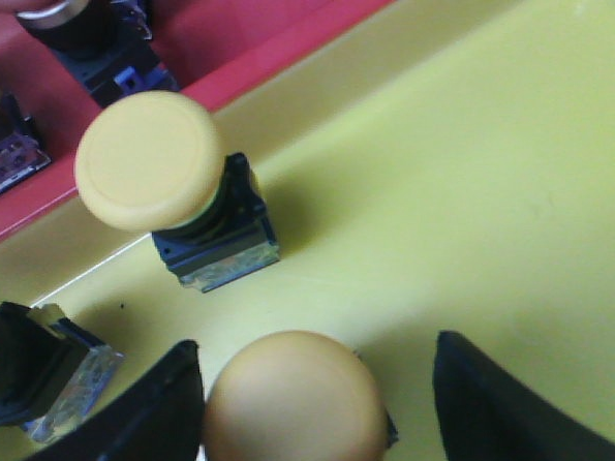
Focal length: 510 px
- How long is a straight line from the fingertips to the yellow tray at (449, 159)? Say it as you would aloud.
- Twelve centimetres.
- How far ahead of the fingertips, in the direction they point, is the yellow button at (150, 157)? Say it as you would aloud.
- Three centimetres.
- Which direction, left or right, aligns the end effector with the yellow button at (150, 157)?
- Left.
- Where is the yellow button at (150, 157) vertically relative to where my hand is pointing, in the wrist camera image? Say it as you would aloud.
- Up by four centimetres.
